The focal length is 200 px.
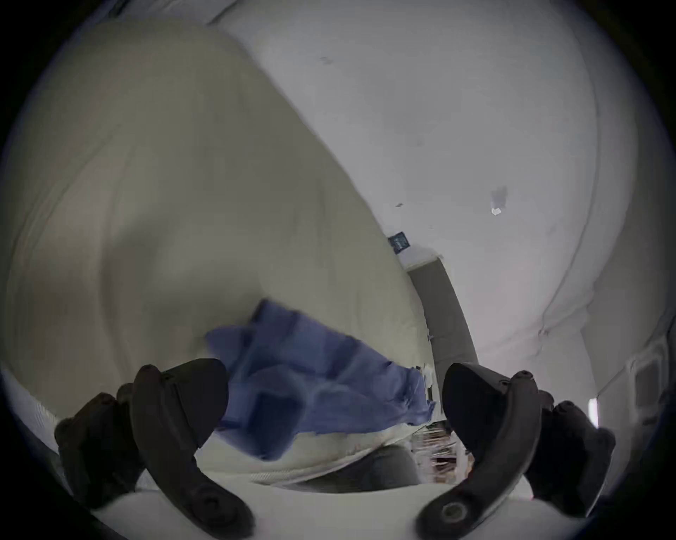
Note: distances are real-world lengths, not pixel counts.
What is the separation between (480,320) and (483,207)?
2.24 meters

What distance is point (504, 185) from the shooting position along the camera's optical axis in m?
1.05

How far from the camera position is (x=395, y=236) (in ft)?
4.72

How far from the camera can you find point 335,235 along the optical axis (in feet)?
1.50

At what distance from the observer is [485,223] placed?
132.0 centimetres

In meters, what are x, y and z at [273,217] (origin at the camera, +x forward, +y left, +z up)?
(0.266, 0.091, 0.076)

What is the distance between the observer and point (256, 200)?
0.24 meters

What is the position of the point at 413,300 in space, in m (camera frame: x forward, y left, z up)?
(1.188, -0.472, -0.185)

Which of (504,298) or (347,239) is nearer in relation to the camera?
(347,239)

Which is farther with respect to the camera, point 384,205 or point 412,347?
point 384,205

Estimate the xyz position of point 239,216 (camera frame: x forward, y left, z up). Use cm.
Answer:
(20.6, 11.4, 6.3)

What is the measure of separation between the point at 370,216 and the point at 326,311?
2.896 feet

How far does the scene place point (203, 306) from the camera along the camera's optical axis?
0.14m

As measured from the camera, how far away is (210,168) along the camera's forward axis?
0.18 metres

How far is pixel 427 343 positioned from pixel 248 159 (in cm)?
120.3

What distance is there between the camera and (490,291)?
2052 millimetres

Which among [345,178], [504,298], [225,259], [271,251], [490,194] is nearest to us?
[225,259]

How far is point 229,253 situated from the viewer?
0.18 m

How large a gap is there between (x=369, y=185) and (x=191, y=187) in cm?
112.2

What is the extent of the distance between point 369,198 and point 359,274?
0.86 m

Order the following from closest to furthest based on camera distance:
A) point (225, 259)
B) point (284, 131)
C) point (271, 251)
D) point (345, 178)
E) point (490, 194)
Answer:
point (225, 259) → point (271, 251) → point (284, 131) → point (345, 178) → point (490, 194)

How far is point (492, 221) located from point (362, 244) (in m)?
1.40

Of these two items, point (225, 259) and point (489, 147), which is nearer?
point (225, 259)
